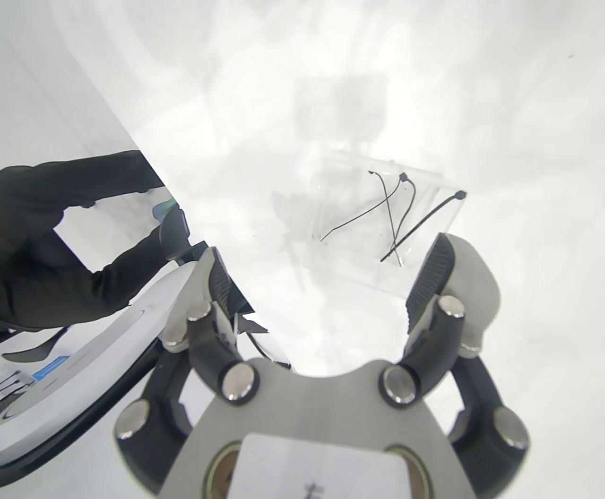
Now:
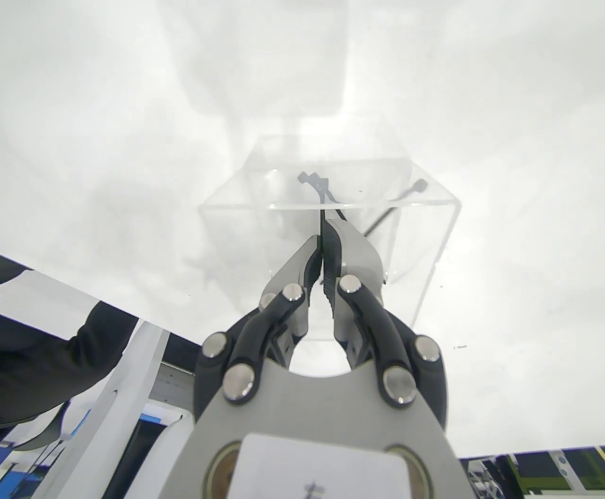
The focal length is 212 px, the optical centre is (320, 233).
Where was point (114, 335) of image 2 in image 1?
[130, 282]
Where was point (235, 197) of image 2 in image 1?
[322, 169]
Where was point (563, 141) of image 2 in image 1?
[548, 191]
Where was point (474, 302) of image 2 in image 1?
hidden
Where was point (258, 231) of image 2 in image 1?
[326, 198]
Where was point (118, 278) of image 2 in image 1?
[215, 205]
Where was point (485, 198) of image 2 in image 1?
[489, 217]
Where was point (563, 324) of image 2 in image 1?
[541, 358]
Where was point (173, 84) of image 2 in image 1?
[320, 96]
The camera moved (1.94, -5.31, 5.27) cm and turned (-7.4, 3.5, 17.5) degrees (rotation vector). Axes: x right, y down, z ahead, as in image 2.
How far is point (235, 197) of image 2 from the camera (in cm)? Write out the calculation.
Match in image 1: (322, 169)
Lens distortion: small
Without the rotation = (322, 169) rotated by (7.4, -3.5, -17.5) degrees = (284, 142)
Disparity in y = 142 − 197 = -55 px
Pixels from centre = 142 − 233 = -91 px
Depth = (focal length × move down − pixels from centre × move ahead) / disparity = (212 × (-5.31) − (-91) × 5.27) / (-55) = (-1125.72 − (-479.57)) / (-55) = -646.15 / (-55) = 11.7 cm
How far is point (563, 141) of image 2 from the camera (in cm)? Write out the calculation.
Match in image 1: (548, 191)
Lens distortion: small
Without the rotation = (548, 191) rotated by (7.4, -3.5, -17.5) degrees = (507, 100)
Disparity in x = 507 − 563 = -56 px
Pixels from centre = 507 − 320 = 187 px
Depth = (focal length × move right − pixels from centre × move ahead) / disparity = (212 × 1.94 − 187 × 5.27) / (-56) = (411.28 − 985.49) / (-56) = -574.21 / (-56) = 10.3 cm
